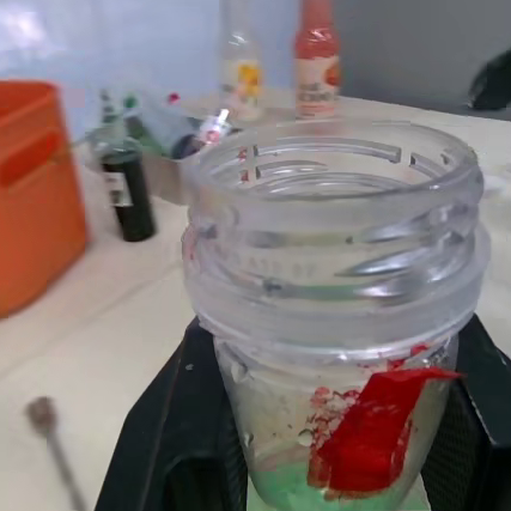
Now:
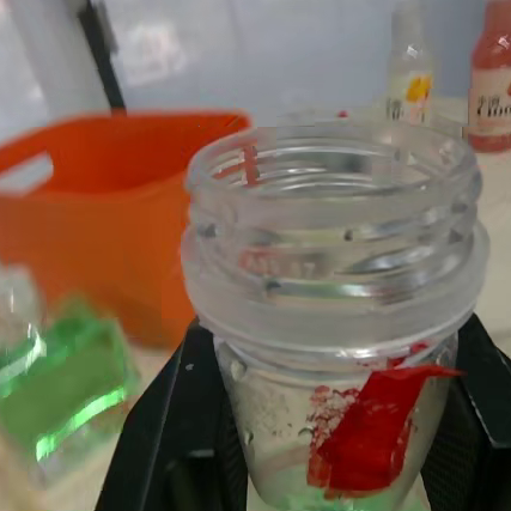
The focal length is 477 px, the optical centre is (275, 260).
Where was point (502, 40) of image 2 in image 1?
[316, 32]
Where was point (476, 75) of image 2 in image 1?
[297, 65]
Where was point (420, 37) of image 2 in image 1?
[246, 26]
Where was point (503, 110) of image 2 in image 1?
[322, 97]
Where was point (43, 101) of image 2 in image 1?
out of view
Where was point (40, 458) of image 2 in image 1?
out of view
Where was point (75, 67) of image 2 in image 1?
out of view
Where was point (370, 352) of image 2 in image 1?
moved
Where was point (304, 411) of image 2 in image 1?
moved
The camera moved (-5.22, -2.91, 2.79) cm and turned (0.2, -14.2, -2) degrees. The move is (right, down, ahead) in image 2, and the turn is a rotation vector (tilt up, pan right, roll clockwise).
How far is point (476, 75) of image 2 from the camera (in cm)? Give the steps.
Same point in image 1: (297, 65)
Lens distortion: small
Corrected for the turn = (297, 65) rotated by (-0.2, 14.2, 2) degrees = (426, 61)
Shift in x = 426 - 476 = -50 px
Pixels from centre = 426 - 275 = 151 px
Depth = (focal length · move right - pixels from centre · move ahead) / shift = (477 · (-5.22) - 151 · 2.79) / (-50) = (-2489.94 - 421.29) / (-50) = -2911.23 / (-50) = 58.2 cm
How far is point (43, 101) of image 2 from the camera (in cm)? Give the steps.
Same point in image 1: out of view, so can't triangulate
Estimated depth ≈ 68.0 cm
